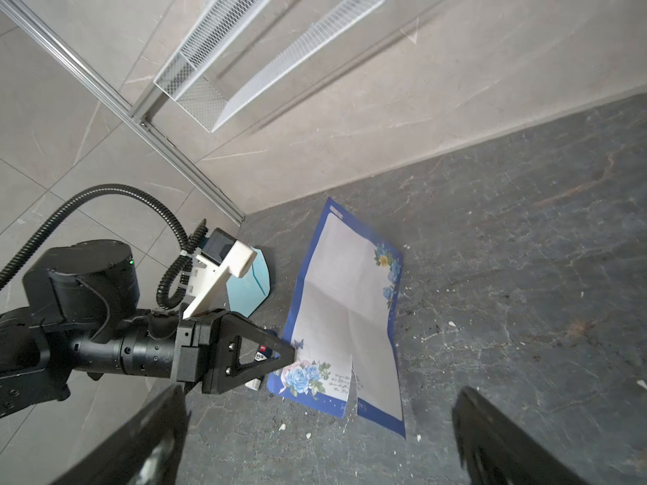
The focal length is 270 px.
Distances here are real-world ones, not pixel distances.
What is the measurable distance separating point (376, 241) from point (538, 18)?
373 mm

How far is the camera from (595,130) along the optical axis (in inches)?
15.44

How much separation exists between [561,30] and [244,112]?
611 mm

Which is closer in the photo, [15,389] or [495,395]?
[15,389]

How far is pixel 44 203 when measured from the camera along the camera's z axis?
2.125ft

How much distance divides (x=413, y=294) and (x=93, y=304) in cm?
37.7

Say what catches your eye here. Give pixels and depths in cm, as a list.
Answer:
- letter (349, 319): 34.1 cm

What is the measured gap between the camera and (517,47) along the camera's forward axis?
0.42m

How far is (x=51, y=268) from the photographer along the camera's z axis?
0.687ft

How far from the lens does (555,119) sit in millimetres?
443

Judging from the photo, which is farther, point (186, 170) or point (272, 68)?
point (186, 170)

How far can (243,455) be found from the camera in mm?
422

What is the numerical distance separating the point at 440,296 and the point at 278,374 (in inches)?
9.57

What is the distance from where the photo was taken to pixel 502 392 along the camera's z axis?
0.29m

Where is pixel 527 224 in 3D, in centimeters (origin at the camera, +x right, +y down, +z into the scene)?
(27.9, -2.3, 37.3)

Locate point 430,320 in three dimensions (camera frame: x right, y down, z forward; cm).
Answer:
(14.6, 10.0, 37.3)

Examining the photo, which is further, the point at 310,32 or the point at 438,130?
the point at 438,130

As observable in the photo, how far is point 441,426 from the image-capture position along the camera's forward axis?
300 mm
